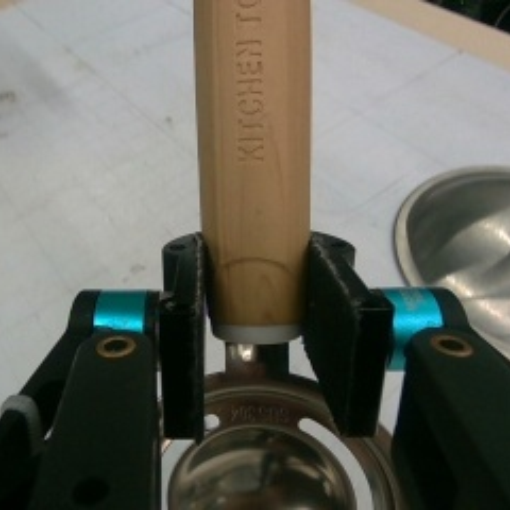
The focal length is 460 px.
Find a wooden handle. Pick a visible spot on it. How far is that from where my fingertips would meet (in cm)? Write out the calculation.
Where the fingertips would meet: pixel (242, 281), depth ≈ 11.2 cm
Wooden handle: pixel (251, 32), depth ≈ 9.1 cm
Forward = object depth − fingertip depth = 9.1 − 11.2 = -2.1 cm
Right of the fingertips ≈ 0.0 cm
Down from the fingertips ≈ -5.0 cm
Distance = √(forward² + right² + down²) = √((-2.1)² + 0.0² + (-5.0)²) = 5.4 cm
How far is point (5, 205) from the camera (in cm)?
32.5
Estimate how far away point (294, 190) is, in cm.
9.7
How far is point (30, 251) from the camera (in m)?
0.297
